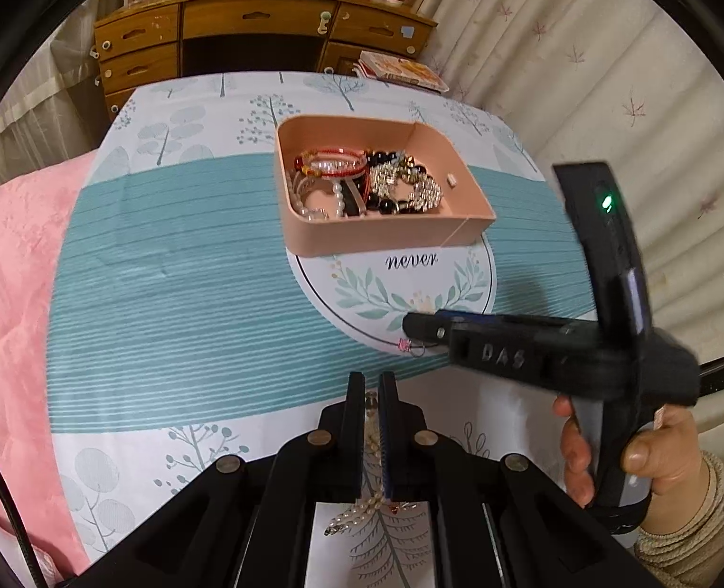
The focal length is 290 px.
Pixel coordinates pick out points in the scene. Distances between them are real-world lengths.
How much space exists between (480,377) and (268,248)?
0.201 meters

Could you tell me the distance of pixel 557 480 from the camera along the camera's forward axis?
0.203 m

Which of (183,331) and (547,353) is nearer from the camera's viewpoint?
(547,353)

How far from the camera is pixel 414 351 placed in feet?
0.709

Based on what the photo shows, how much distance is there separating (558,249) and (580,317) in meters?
0.102

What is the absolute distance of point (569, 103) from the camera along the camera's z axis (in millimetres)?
391

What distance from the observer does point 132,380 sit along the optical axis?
5.76 inches

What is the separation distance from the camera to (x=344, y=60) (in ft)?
2.590

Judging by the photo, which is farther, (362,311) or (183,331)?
(362,311)

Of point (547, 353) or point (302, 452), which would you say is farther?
point (547, 353)

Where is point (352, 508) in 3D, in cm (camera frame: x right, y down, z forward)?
(-0.7, 14.3, 15.6)

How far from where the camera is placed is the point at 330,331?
0.204 metres

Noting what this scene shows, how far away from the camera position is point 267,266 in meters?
0.209

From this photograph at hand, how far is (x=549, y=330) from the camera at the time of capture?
10.6 centimetres

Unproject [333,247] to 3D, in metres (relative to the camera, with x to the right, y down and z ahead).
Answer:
(-0.021, -0.035, 0.217)

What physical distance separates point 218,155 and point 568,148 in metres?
0.594

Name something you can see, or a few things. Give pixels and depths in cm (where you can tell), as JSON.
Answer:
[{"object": "pink open box", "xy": [380, 237], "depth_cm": 22.3}, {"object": "pink quilt", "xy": [15, 270]}, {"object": "pale bead strand", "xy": [357, 512]}, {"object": "curtain", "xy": [604, 81]}]

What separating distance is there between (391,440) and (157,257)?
211 mm
